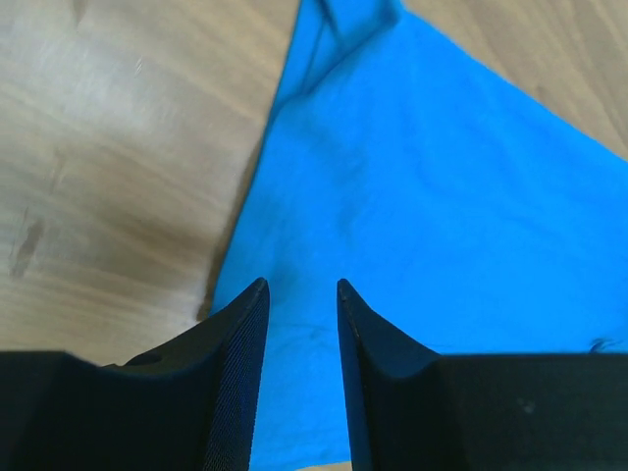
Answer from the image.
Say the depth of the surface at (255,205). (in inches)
7.1 inches
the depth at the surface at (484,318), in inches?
11.1 inches
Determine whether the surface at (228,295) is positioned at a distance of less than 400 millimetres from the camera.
yes
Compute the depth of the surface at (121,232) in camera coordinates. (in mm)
158 millimetres
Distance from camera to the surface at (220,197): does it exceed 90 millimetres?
yes
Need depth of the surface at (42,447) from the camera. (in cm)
3.3 centimetres
